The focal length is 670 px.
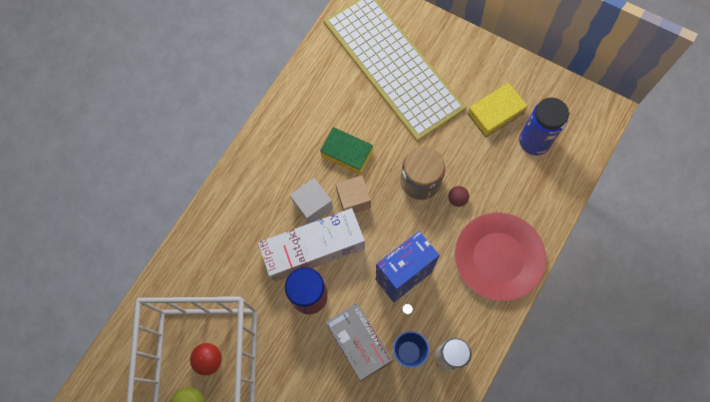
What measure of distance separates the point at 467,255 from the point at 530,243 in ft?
0.42

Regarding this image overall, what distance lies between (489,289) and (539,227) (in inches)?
6.70

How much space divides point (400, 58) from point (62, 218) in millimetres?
1308

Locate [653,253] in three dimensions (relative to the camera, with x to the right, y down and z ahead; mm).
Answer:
(910, 161, 2094)

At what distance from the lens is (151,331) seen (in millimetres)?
1256

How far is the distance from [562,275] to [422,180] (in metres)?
0.95

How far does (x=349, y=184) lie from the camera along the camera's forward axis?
4.451 feet

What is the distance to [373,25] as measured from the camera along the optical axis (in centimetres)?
151.1

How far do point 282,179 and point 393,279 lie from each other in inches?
14.48

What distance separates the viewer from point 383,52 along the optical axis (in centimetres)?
148.7

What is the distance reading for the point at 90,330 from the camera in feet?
6.75

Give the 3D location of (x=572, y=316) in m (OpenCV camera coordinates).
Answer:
(0.650, 0.345, 2.043)

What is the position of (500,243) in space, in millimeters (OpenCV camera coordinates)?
(291, 86, 1368)

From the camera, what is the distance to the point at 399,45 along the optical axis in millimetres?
1491

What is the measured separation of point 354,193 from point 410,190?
0.11m

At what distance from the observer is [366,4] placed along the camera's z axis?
5.000ft

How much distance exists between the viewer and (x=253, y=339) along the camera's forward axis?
4.310 feet

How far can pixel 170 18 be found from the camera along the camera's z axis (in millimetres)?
2379

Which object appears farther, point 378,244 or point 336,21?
point 336,21
